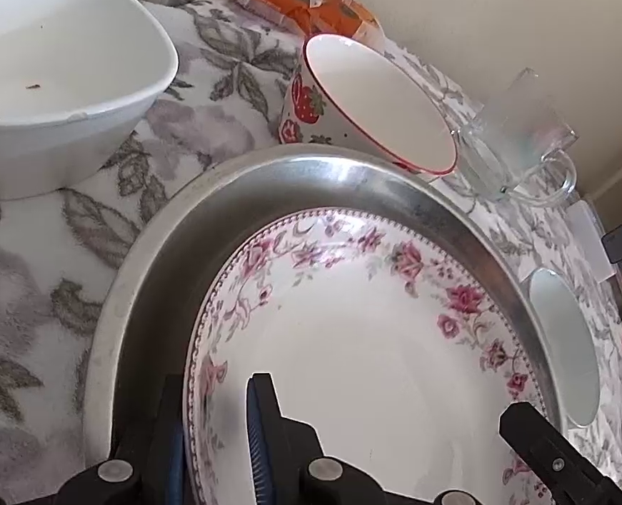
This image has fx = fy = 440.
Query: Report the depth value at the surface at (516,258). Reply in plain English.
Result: Looking through the camera, the surface at (516,258) is about 37.3 centimetres away.
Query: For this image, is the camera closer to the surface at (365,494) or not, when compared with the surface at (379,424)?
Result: Yes
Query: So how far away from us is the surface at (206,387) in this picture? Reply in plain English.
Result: Looking through the camera, the surface at (206,387) is about 11.6 centimetres away.
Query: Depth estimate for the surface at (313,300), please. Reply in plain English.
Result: The estimated depth of the surface at (313,300) from the camera is 17.2 centimetres.
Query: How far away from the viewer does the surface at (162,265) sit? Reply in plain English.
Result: From the lens, the surface at (162,265) is about 11.8 centimetres away.
